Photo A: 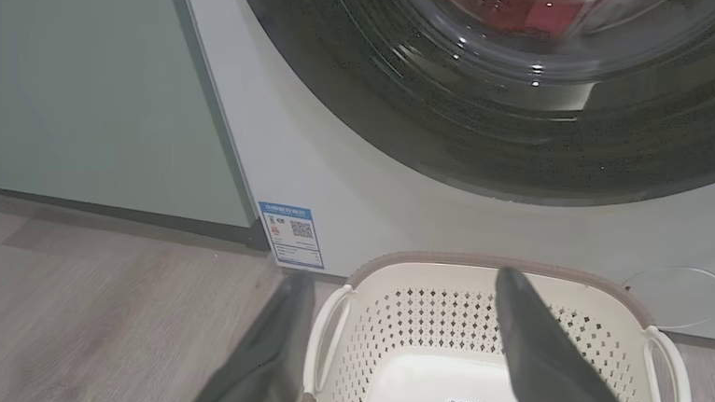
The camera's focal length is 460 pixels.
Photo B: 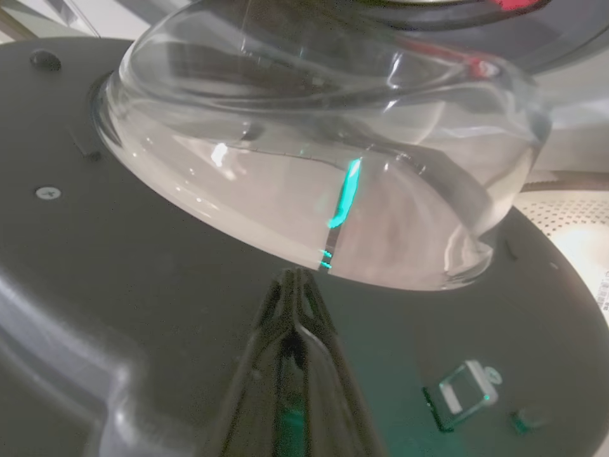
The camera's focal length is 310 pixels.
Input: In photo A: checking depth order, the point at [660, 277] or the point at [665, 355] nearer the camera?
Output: The point at [665, 355]
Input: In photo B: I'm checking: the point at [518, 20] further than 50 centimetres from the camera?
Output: Nope
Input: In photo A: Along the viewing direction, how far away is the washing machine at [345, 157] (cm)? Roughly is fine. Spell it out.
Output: Fifty centimetres
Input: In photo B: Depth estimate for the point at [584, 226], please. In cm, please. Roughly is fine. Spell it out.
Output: Forty-seven centimetres
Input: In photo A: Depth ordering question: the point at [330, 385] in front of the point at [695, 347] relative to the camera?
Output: Yep
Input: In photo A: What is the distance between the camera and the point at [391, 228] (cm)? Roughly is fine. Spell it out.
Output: Fifty-five centimetres
